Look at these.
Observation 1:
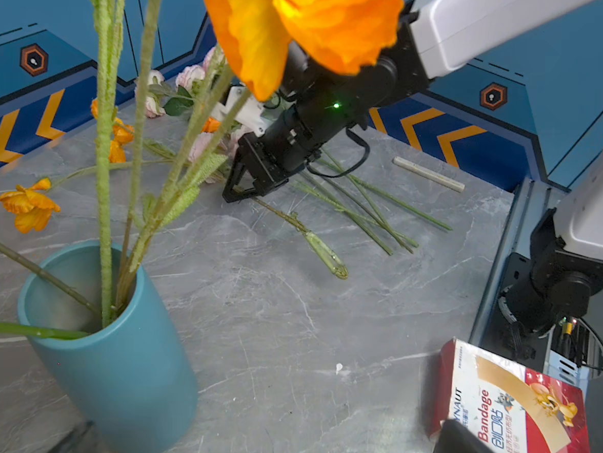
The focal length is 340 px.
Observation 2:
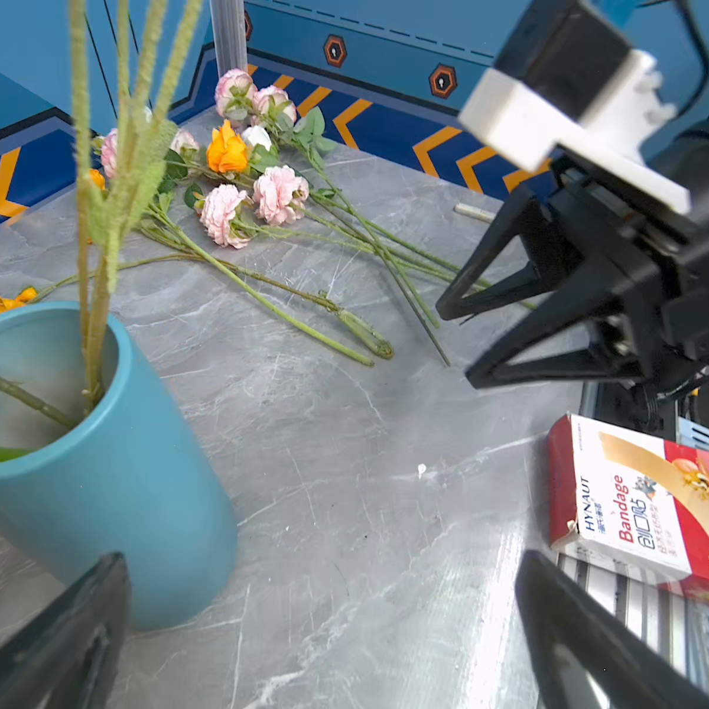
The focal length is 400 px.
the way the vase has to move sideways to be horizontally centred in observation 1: right.
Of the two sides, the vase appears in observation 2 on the left.
